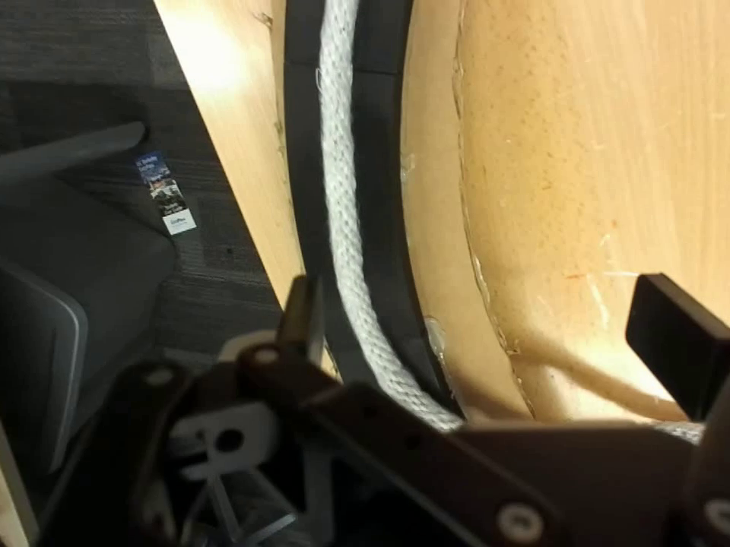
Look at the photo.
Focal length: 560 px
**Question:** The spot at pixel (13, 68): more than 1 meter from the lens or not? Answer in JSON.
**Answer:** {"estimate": true}

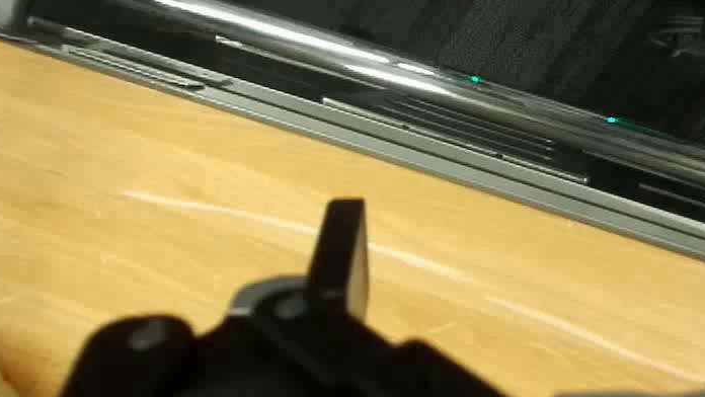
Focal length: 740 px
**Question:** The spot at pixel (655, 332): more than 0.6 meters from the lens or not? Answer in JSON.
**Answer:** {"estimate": false}

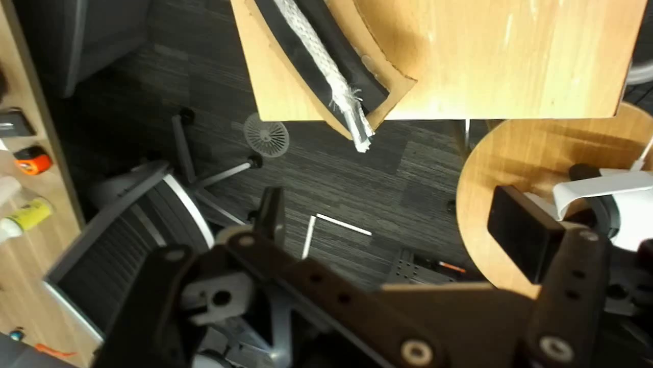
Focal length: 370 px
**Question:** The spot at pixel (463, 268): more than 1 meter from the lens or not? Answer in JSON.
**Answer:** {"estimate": true}

